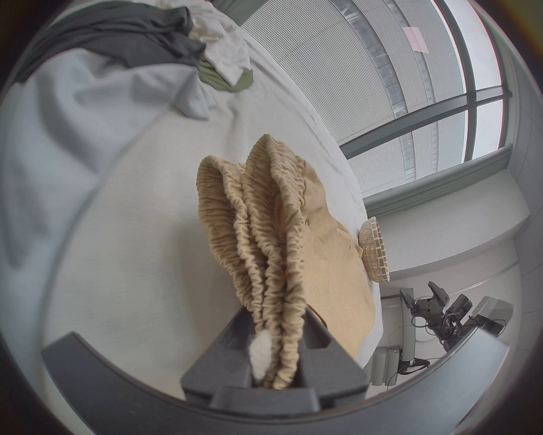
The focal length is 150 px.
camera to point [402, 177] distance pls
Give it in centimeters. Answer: 129 cm
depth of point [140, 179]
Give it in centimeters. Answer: 8 cm
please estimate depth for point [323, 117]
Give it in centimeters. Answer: 103 cm
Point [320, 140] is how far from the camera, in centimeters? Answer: 49 cm
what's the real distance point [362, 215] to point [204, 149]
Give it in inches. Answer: 36 in
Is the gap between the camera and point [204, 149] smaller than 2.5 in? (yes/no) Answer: No
